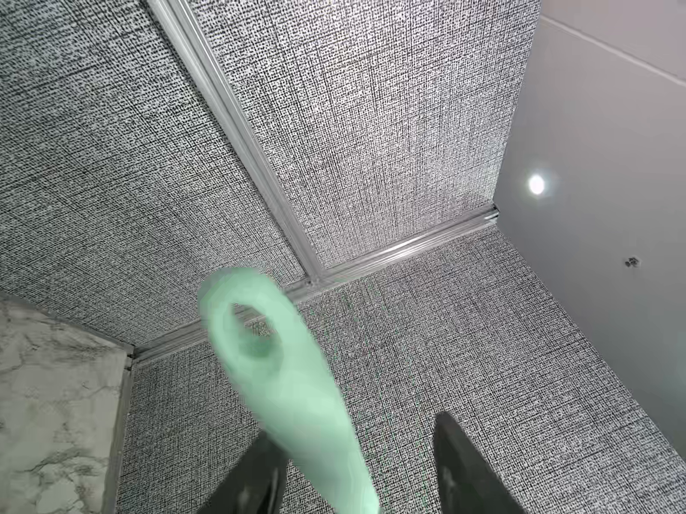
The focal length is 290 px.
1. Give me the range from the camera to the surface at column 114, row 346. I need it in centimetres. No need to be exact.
About 66 cm.
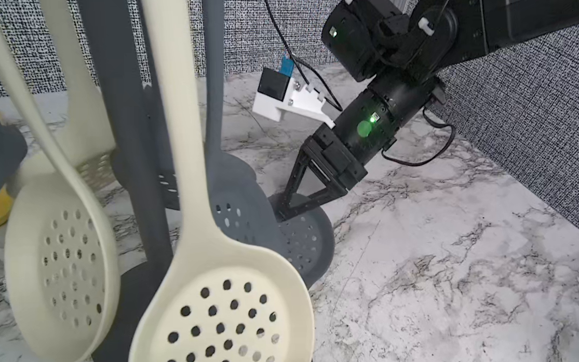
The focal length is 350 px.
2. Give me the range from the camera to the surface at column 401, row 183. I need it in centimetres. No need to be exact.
About 55 cm.
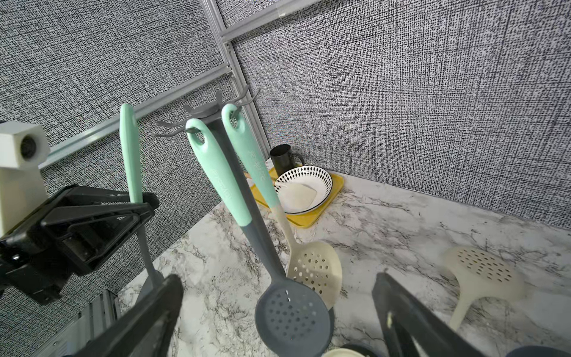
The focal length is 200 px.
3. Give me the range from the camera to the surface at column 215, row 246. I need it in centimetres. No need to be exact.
About 63 cm.
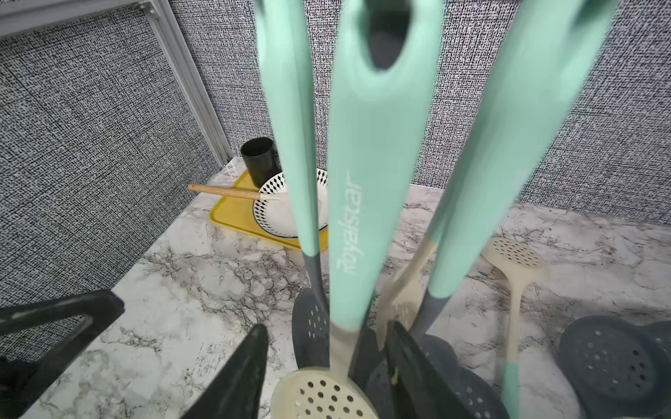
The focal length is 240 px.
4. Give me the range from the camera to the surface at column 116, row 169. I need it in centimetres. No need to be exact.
About 50 cm.
